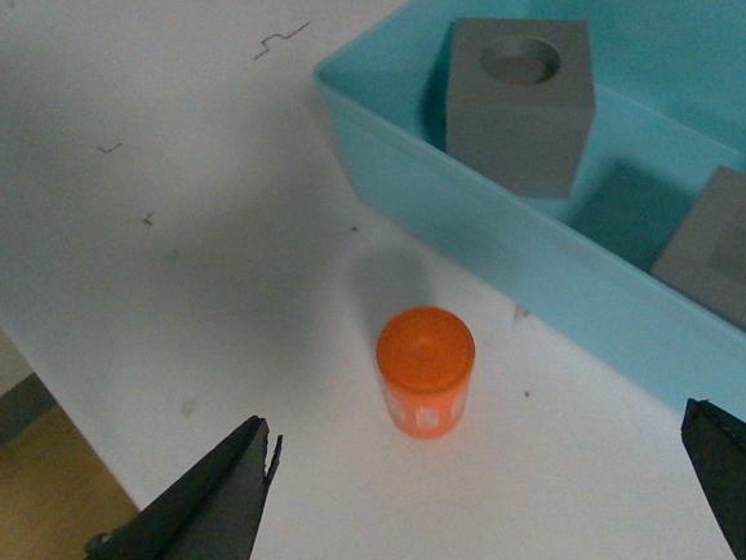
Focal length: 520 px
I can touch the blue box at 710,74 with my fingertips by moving 206 mm to the right, 30 mm up and 329 mm forward.
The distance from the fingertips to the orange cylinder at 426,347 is 139 mm.
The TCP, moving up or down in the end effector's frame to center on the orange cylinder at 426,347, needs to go 67 mm down.
